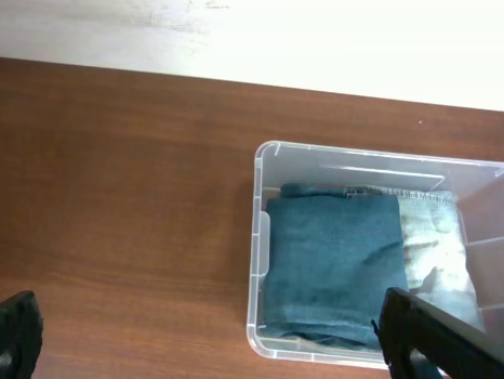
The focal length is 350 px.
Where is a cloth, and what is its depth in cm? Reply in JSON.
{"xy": [336, 263], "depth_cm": 47.7}
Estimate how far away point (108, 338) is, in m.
0.514
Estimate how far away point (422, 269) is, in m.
0.502
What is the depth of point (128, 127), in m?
0.658
